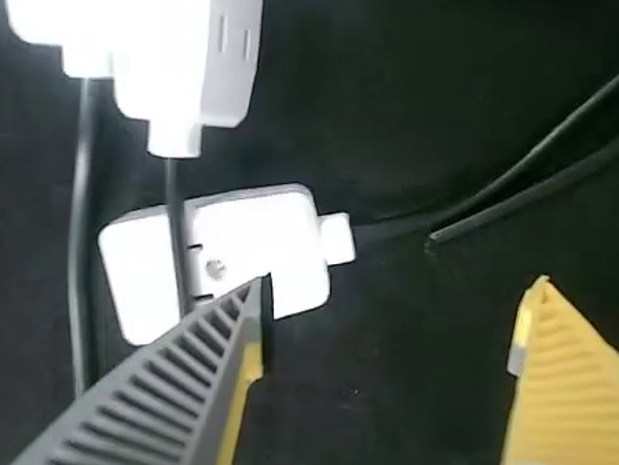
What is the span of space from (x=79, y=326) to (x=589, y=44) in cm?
14.1

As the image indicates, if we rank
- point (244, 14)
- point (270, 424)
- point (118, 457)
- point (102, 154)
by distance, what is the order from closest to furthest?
point (118, 457)
point (244, 14)
point (102, 154)
point (270, 424)

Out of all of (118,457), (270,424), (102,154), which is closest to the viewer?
(118,457)

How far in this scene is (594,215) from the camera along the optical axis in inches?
5.90

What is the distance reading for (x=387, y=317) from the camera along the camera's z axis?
0.524ft

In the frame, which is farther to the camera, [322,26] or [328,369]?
[328,369]

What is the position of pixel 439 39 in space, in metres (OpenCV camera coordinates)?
(0.029, -0.043, 0.139)

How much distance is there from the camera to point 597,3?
0.136m

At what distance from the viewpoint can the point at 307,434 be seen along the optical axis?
0.171m

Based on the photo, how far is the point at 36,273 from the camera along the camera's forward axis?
16.0 cm

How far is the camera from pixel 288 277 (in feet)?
0.454

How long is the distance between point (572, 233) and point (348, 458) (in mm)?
83

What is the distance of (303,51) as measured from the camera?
0.141m

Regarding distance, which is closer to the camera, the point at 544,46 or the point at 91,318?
the point at 544,46

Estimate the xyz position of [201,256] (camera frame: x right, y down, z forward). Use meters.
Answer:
(-0.023, 0.005, 0.136)

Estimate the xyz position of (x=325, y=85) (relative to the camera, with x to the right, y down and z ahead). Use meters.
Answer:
(0.004, -0.034, 0.143)

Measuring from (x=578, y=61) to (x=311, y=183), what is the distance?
66 mm

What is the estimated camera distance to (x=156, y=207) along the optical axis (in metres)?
0.146

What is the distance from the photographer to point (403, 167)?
0.486 ft

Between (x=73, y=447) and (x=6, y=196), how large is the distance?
9.1cm

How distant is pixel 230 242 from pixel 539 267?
7.6 cm

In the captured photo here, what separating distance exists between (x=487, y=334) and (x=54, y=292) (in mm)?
111

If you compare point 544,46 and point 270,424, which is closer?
point 544,46
